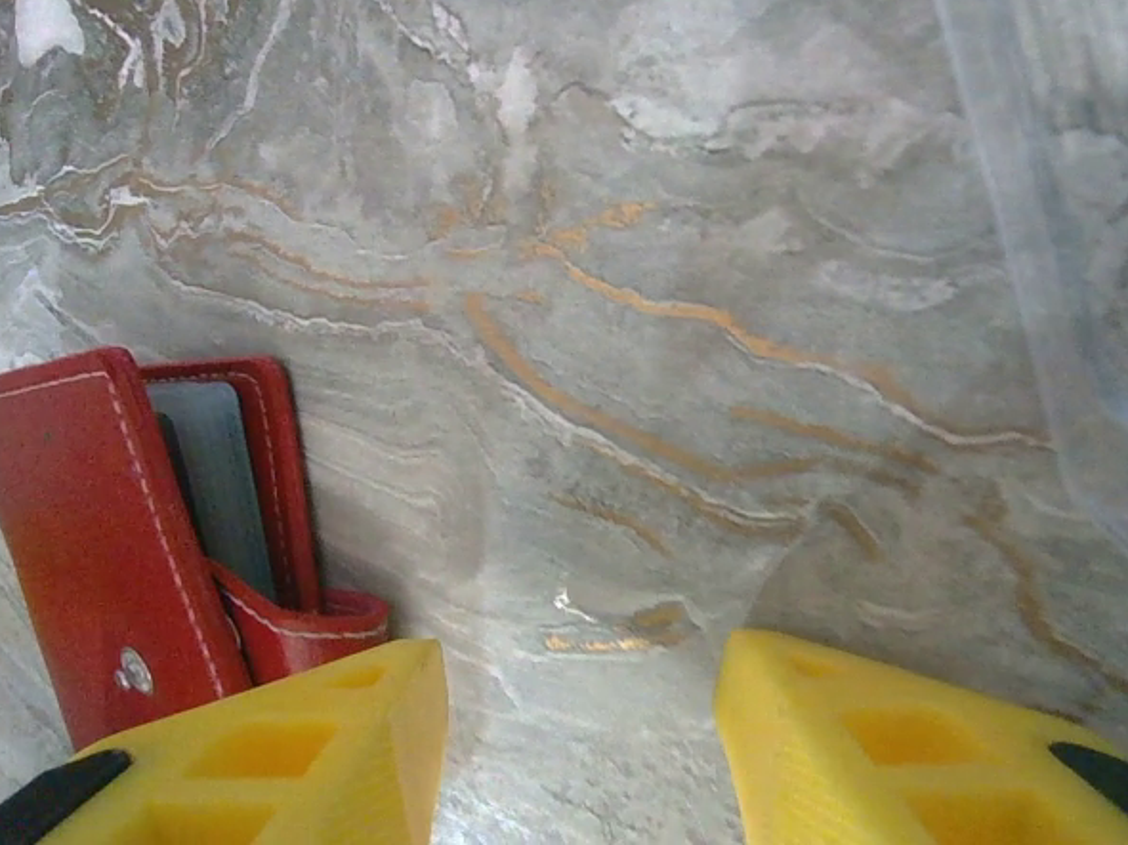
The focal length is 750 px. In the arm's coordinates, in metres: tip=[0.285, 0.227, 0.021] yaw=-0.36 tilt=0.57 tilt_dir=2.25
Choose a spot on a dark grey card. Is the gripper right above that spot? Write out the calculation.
Dark grey card: pixel (207, 474)
Spot straight below the gripper: (620, 639)
Gap right in the image ≈ -0.064 m
Gap up in the image ≈ 0.019 m
Image right, in the arm's axes = (cos(yaw), sin(yaw)) = (cos(-0.36), sin(-0.36)) = (0.936, -0.352)
Image up, in the arm's axes = (-sin(yaw), cos(yaw)) = (0.352, 0.936)
Move = gap right · image right + gap up · image up = -0.064 · (0.936, -0.352) + 0.019 · (0.352, 0.936) = (-0.053, 0.040) m
Goal = tip + move = (0.285, 0.227) + (-0.053, 0.040) = (0.232, 0.267) m
Distance to move = √((-0.053)² + 0.040²) = 0.066 m
Lined up (within 0.02 m)? 0.066 ≥ 0.02, so no
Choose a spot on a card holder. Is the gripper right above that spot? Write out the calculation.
Card holder: pixel (83, 540)
Spot straight below the gripper: (620, 639)
Gap right in the image ≈ -0.085 m
Gap up in the image ≈ 0.008 m
Image right, in the arm's axes = (cos(yaw), sin(yaw)) = (cos(-0.36), sin(-0.36)) = (0.936, -0.352)
Image up, in the arm's axes = (-sin(yaw), cos(yaw)) = (0.352, 0.936)
Move = gap right · image right + gap up · image up = -0.085 · (0.936, -0.352) + 0.008 · (0.352, 0.936) = (-0.077, 0.037) m
Goal = tip + move = (0.285, 0.227) + (-0.077, 0.037) = (0.208, 0.264) m
Distance to move = √((-0.077)² + 0.037²) = 0.085 m
Lined up (within 0.02 m)? 0.085 ≥ 0.02, so no
